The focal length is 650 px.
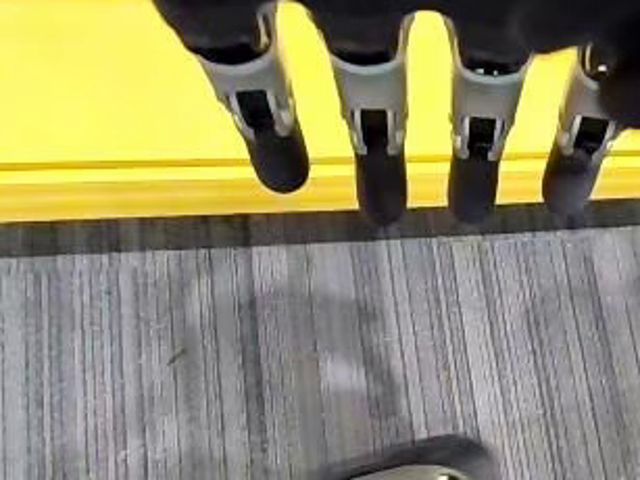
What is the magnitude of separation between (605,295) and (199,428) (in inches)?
16.56

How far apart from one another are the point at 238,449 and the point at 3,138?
0.29m

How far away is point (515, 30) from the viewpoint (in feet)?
0.25

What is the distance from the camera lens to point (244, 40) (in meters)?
0.12

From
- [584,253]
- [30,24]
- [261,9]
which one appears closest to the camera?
[261,9]

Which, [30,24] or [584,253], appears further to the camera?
[584,253]

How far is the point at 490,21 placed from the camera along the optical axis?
0.285 feet

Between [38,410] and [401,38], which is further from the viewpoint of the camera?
[38,410]

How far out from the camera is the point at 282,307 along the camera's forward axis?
63.0 centimetres

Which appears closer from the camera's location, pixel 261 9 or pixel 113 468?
pixel 261 9

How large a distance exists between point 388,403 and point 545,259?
22.5cm

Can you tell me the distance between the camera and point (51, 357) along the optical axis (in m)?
0.61

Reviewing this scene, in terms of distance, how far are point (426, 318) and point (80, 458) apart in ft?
1.08

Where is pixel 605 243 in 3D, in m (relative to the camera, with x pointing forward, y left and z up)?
(0.662, -0.301, 0.000)

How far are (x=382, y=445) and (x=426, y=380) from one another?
0.245ft

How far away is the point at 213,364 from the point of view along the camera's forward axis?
0.61 m

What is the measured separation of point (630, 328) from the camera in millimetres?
623

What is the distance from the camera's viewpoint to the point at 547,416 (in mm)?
586

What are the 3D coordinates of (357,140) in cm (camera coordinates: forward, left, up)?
(16.2, -0.9, 2.3)

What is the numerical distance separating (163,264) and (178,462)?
0.607 ft

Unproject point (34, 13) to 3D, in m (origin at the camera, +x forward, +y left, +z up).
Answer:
(0.497, 0.182, 0.143)

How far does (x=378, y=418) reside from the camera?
23.09 inches

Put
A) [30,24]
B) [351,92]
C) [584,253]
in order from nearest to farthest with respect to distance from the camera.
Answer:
[351,92] < [30,24] < [584,253]
